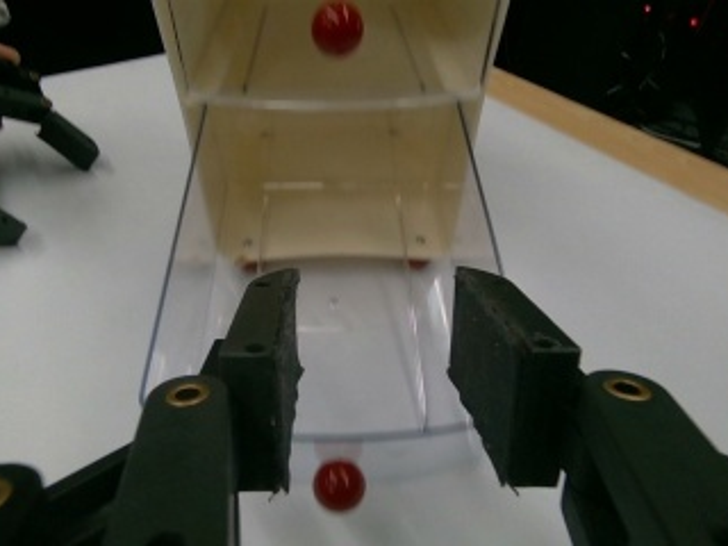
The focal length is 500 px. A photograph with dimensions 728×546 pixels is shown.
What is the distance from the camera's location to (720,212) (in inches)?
13.23

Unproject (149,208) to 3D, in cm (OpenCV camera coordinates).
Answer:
(-14.2, -4.3, 31.7)

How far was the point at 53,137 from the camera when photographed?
330 mm

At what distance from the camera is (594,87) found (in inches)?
66.71

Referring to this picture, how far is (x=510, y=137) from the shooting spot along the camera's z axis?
40.3cm

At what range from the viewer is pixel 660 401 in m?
0.068

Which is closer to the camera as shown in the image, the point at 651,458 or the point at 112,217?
the point at 651,458

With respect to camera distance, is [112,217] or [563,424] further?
[112,217]

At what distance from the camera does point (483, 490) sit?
0.194 meters

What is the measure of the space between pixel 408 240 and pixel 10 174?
0.957 feet

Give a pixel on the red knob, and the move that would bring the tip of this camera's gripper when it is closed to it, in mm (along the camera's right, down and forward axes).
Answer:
(342, 483), offset (-9, 60, 44)

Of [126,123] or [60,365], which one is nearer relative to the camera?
[60,365]

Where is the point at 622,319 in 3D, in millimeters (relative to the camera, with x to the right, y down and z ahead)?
(133, 24, 263)

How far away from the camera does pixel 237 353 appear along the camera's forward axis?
0.072 meters

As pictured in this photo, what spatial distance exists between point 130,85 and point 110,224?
8.62 inches

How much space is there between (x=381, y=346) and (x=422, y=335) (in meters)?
0.022

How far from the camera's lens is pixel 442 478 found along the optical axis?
0.196 metres

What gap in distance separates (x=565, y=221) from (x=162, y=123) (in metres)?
0.320
